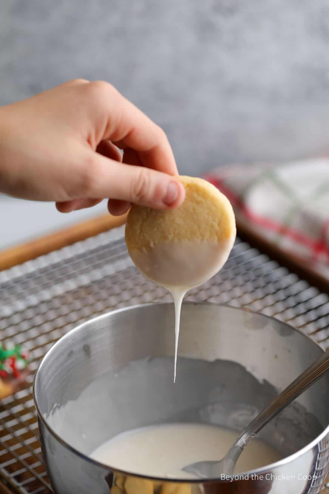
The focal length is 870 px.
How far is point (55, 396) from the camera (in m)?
0.482
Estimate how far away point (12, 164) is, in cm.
43.9
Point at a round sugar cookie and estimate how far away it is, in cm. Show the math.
Pixel: (182, 236)
Endpoints: (136, 266), (230, 206)
Apparent size = √((230 - 136)² + (266 - 206)²) = 112 px
True size ≈ 6.1 cm
Depth = focal length · true size / apparent size = 870 · 6.1 / 112 = 47.4 cm
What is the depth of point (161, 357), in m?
0.530
